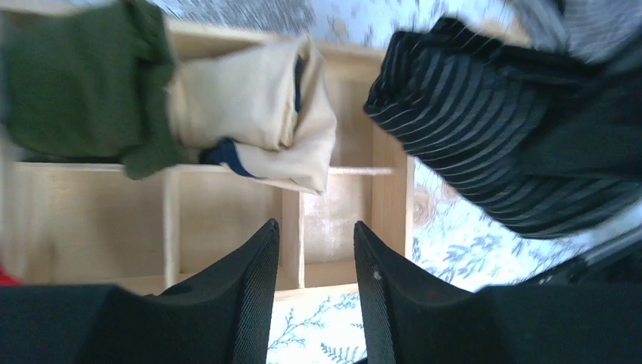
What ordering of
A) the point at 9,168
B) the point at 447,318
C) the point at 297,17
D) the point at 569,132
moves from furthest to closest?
the point at 297,17 → the point at 9,168 → the point at 569,132 → the point at 447,318

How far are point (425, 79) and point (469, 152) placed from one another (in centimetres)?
3.4

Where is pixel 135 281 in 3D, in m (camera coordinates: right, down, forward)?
(-0.126, 0.064, 0.217)

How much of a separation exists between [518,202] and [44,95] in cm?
20.9

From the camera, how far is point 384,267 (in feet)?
0.298

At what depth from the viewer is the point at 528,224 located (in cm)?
14.0

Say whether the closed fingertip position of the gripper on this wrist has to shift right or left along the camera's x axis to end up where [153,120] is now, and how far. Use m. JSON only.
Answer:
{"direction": "left", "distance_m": 0.073}

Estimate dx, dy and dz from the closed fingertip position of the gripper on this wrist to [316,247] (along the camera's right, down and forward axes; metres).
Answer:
(-0.003, 0.030, 0.109)

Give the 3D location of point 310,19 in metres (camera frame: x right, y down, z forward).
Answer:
(-0.010, -0.129, 0.251)

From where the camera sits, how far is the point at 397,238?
235mm

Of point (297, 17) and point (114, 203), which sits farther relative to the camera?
point (297, 17)

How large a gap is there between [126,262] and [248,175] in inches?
4.72

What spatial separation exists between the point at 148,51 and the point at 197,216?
0.118 m

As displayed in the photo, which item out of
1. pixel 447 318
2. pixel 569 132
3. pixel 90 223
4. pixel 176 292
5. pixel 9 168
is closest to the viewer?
pixel 447 318

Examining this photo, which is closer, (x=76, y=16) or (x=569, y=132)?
(x=569, y=132)

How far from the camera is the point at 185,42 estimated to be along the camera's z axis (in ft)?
0.593

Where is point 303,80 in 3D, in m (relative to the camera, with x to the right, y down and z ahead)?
(-0.010, -0.058, 0.179)

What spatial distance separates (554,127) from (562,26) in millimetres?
287

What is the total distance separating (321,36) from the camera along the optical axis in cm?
25.5

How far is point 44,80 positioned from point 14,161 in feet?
0.181

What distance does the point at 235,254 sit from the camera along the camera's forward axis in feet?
0.334

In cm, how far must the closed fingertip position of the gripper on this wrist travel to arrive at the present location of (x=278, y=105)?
6.6

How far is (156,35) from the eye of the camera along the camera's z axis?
14.9 centimetres

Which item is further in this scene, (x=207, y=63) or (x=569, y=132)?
(x=207, y=63)

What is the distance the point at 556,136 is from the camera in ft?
0.362

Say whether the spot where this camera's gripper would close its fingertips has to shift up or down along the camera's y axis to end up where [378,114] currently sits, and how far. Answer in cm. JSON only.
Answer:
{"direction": "up", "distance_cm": 5.1}

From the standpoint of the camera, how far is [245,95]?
0.569 feet
